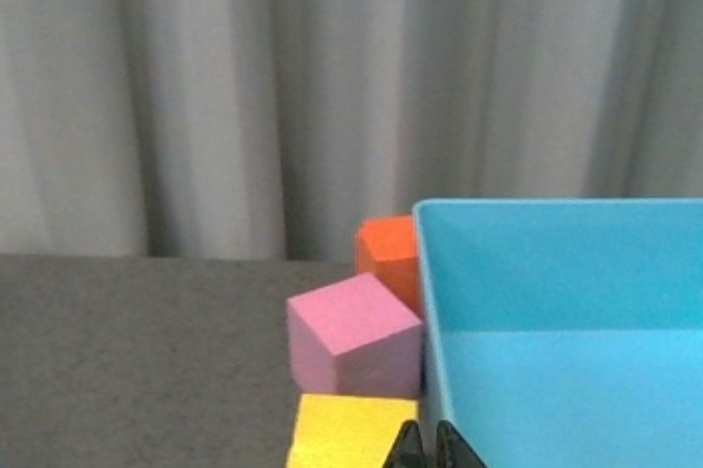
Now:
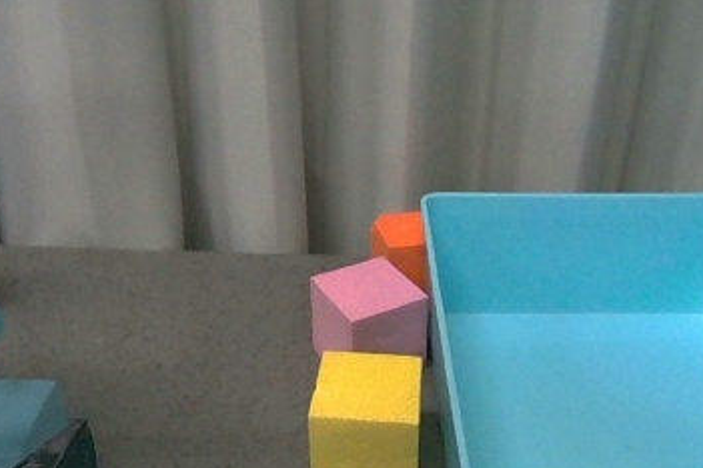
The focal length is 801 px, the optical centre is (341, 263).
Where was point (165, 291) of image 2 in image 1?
[125, 307]
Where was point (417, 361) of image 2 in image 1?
[409, 401]
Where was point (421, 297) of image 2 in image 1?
[413, 322]
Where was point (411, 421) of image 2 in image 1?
out of view
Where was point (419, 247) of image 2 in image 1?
[411, 259]
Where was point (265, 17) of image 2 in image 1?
out of view
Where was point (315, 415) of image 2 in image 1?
out of view
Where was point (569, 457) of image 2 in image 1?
out of view
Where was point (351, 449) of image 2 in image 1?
out of view
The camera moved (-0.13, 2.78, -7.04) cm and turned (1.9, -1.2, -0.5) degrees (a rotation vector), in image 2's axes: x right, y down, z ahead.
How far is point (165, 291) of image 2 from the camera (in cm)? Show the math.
In image 1: (125, 307)
Lens distortion: small
With the camera's turn undone = (125, 307) rotated by (-1.9, 1.2, 0.5) degrees = (142, 332)
Parallax in y = 332 − 291 = 41 px
Pixels from centre = 332 − 263 = 69 px
Depth = (focal length × move down − pixels from centre × move ahead) / parallax = (801 × 2.78 − 69 × (-7.04)) / 41 = (2226.78 − (-485.76)) / 41 = 2712.54 / 41 = 66.2 cm
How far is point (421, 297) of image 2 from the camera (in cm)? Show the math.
In image 1: (413, 322)
Lens distortion: small
With the camera's turn undone = (413, 322) rotated by (-1.9, 1.2, 0.5) degrees = (430, 350)
Parallax in y = 350 − 297 = 53 px
Pixels from centre = 350 − 263 = 87 px
Depth = (focal length × move down − pixels from centre × move ahead) / parallax = (801 × 2.78 − 87 × (-7.04)) / 53 = (2226.78 − (-612.48)) / 53 = 2839.26 / 53 = 53.6 cm
